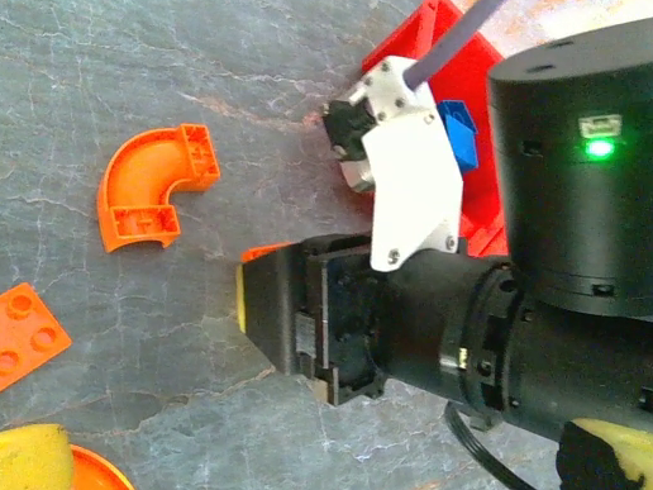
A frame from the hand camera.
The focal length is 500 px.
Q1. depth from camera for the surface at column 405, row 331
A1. about 7.2 in

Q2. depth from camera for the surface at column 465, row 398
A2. about 6.8 in

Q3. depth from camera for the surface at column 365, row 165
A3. about 7.8 in

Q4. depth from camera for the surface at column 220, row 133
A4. about 12.1 in

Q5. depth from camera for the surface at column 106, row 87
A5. about 10.5 in

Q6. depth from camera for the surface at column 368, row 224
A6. about 14.2 in

